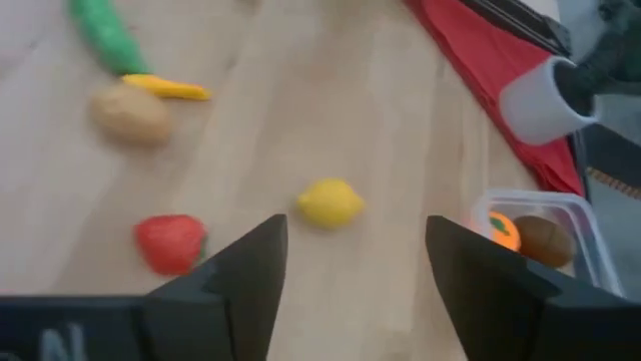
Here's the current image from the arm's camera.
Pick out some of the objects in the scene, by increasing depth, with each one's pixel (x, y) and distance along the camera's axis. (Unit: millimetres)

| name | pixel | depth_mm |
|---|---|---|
| red strawberry | [171, 245] | 211 |
| brown toy food | [127, 112] | 230 |
| green cucumber | [99, 23] | 250 |
| yellow chili pepper | [160, 87] | 267 |
| yellow lemon | [328, 203] | 272 |
| orange toy fruit | [505, 233] | 321 |
| brown toy food | [543, 241] | 343 |
| clear plastic container | [592, 264] | 347 |
| white cup | [532, 105] | 420 |
| red cloth | [487, 57] | 482 |

